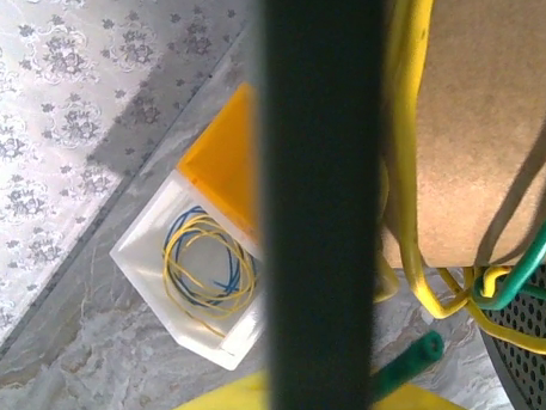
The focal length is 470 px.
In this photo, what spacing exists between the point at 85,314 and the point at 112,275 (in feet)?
0.209

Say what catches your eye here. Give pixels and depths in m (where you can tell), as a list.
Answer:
- yellow cable [408, 103]
- white bin [195, 282]: 0.526 m

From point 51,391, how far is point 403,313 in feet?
1.528

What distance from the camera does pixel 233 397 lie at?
0.075 metres

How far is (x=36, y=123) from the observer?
54.5 centimetres

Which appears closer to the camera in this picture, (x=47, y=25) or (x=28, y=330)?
(x=47, y=25)

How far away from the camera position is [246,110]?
521mm

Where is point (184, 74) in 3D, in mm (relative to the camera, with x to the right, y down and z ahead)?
(-119, -176, 644)

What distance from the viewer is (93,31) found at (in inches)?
20.95

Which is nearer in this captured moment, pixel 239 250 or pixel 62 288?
pixel 239 250

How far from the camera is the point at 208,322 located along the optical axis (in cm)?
50.4

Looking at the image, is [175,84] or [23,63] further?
[175,84]

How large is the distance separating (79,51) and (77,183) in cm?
17.3

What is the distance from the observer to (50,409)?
608mm

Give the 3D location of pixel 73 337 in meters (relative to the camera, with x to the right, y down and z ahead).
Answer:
(-0.260, 0.174, 0.625)

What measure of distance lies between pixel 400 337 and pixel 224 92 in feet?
1.253

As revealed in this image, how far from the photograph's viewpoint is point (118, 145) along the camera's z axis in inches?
25.00

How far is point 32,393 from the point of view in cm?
62.9
